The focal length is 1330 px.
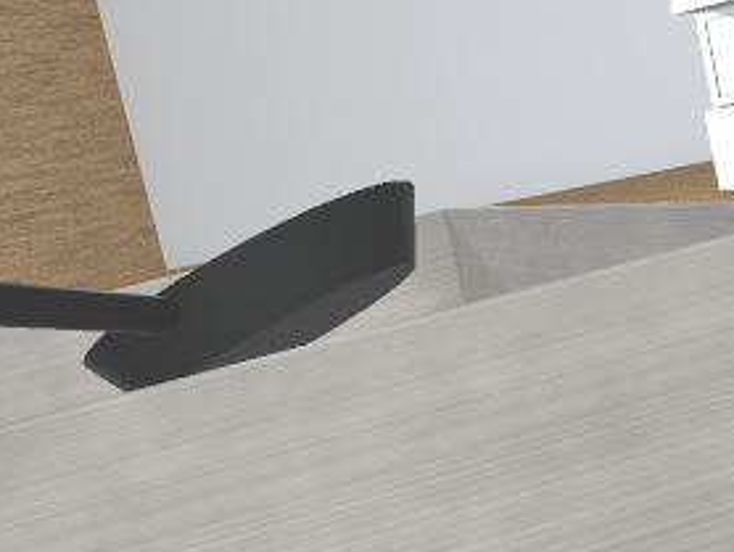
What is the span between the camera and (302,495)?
41.7cm

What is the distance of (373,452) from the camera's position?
421 millimetres

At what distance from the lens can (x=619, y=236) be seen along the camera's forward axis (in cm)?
68.0

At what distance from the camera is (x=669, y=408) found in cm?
43.9

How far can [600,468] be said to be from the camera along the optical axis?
436 mm
